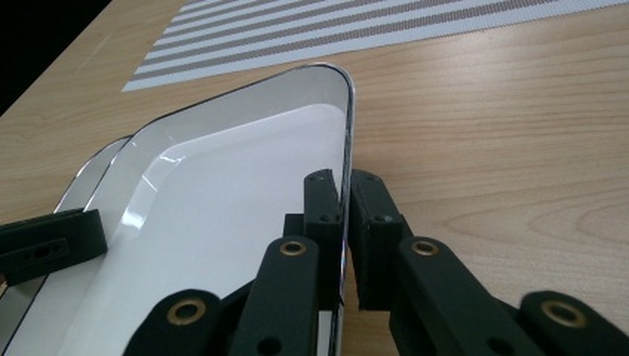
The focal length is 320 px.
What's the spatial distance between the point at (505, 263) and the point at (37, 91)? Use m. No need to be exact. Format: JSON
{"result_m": 0.48}

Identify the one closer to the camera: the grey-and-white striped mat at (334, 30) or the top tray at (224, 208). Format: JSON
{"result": "top tray"}

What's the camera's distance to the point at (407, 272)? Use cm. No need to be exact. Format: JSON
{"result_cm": 6}

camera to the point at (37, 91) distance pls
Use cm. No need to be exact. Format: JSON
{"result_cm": 37}

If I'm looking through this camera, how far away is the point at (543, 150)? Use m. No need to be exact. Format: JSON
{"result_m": 0.14}

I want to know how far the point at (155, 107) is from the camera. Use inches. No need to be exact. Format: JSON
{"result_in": 10}

